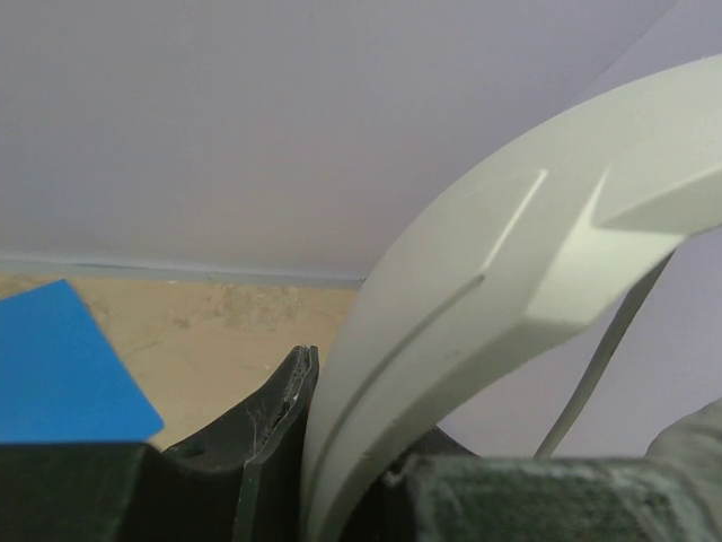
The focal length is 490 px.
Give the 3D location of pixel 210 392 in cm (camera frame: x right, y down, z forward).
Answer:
(-20.2, 16.2, 64.7)

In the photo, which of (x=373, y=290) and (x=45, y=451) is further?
(x=373, y=290)

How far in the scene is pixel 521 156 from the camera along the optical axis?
76 mm

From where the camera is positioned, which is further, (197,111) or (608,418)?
(608,418)

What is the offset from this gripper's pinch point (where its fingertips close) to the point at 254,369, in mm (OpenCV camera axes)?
(-148, 117, 554)

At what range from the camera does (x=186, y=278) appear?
72.7 cm

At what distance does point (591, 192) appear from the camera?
0.061m

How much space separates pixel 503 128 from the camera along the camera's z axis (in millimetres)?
708

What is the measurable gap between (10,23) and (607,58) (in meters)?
0.676

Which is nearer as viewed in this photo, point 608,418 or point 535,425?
point 608,418

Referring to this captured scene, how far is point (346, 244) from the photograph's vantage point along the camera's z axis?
839 millimetres

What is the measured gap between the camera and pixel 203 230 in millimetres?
688

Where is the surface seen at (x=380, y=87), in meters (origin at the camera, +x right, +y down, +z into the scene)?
(0.023, -0.216, 0.574)

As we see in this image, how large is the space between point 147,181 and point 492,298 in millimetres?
593

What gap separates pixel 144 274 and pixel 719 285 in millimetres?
737

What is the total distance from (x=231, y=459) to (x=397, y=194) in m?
0.715

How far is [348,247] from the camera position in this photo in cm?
85.0

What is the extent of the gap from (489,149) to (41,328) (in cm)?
64.5

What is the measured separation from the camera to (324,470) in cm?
7.6

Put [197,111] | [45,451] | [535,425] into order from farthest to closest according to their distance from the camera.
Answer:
[535,425], [197,111], [45,451]

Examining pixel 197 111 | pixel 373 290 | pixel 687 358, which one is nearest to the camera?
pixel 373 290

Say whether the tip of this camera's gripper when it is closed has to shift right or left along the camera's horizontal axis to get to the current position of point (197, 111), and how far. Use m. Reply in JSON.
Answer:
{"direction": "left", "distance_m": 0.168}

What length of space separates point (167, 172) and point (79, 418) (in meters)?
0.297

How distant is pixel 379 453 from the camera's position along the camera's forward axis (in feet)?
0.221

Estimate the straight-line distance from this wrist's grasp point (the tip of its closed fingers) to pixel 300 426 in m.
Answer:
0.057

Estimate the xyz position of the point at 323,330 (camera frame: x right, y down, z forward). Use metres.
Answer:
(-0.063, 0.099, 0.814)

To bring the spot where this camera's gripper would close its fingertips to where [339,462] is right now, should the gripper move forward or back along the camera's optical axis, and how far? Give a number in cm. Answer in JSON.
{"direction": "back", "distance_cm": 7.6}
